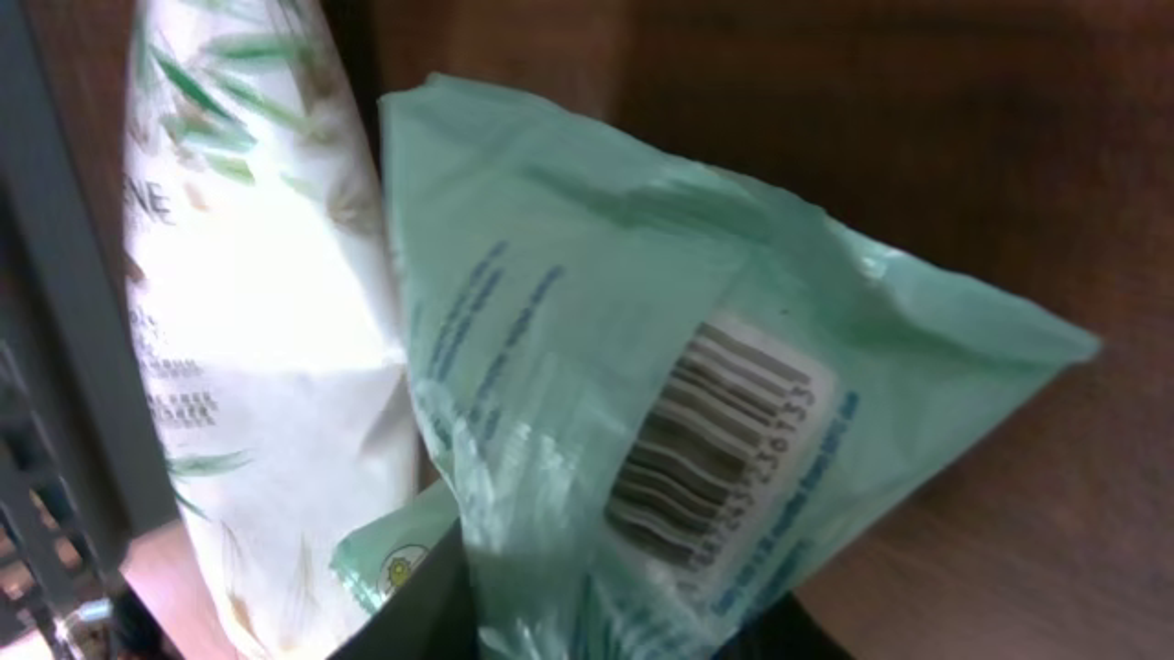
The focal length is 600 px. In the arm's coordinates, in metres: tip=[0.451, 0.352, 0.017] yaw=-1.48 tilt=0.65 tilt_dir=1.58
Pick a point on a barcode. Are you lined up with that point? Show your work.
Barcode: pixel (727, 420)
Going straight down, the gripper lands at: (656, 476)
Offset right in the picture: about 0.024 m
Offset up in the picture: about 0.036 m
Picture right, in the arm's axes = (cos(yaw), sin(yaw)) = (cos(-1.48), sin(-1.48)) = (0.091, -0.996)
Picture up, in the arm's axes = (-sin(yaw), cos(yaw)) = (0.996, 0.091)
Move = offset right * picture right + offset up * picture up = 0.024 * (0.091, -0.996) + 0.036 * (0.996, 0.091) = (0.038, -0.021) m
Target = tip + move = (0.451, 0.352) + (0.038, -0.021) = (0.489, 0.331) m
Length of the move = sqrt(0.038^2 + (-0.021)^2) = 0.043 m
Lined up (within 0.02 m)? 0.043 >= 0.02, so no
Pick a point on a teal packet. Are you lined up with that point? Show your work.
Teal packet: pixel (703, 373)
Going straight down, the gripper lands at: (656, 476)
Offset right in the picture: about 0.022 m
Offset up in the picture: about 0.040 m
Picture right, in the arm's axes = (cos(yaw), sin(yaw)) = (cos(-1.48), sin(-1.48)) = (0.091, -0.996)
Picture up, in the arm's axes = (-sin(yaw), cos(yaw)) = (0.996, 0.091)
Move = offset right * picture right + offset up * picture up = 0.022 * (0.091, -0.996) + 0.040 * (0.996, 0.091) = (0.042, -0.018) m
Target = tip + move = (0.451, 0.352) + (0.042, -0.018) = (0.493, 0.334) m
Length of the move = sqrt(0.042^2 + (-0.018)^2) = 0.046 m
Lined up (within 0.02 m)? 0.046 >= 0.02, so no
